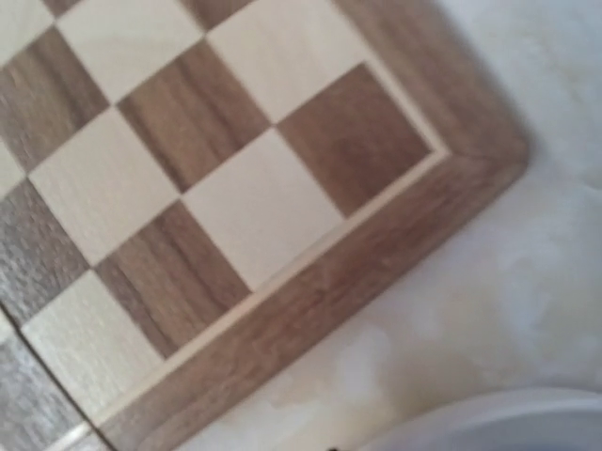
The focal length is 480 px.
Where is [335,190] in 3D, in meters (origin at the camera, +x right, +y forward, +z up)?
(0.010, 0.123, 0.009)

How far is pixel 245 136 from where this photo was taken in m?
0.12

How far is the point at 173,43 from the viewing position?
0.393 feet

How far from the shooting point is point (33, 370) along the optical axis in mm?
118

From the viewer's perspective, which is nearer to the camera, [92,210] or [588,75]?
[92,210]

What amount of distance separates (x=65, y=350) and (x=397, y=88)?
113 millimetres

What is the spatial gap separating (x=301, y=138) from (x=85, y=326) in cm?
7.5

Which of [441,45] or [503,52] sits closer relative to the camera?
[441,45]

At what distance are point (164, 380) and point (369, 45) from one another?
0.10 meters

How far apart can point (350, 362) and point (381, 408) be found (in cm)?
1.9

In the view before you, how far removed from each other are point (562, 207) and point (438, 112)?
6.4 cm

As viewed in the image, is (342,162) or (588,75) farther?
(588,75)

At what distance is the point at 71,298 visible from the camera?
0.390 ft

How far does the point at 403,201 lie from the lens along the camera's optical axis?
12.4 centimetres

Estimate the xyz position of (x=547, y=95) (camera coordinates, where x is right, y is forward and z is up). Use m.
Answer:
(0.087, 0.151, 0.045)

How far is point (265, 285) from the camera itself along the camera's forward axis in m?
0.12

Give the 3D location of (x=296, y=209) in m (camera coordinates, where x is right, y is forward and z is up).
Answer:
(0.000, 0.122, 0.004)

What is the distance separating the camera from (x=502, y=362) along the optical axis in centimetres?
15.1

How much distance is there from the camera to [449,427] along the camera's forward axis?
0.13 metres

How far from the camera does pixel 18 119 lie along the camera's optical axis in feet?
0.39

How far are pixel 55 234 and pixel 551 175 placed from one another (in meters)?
0.16
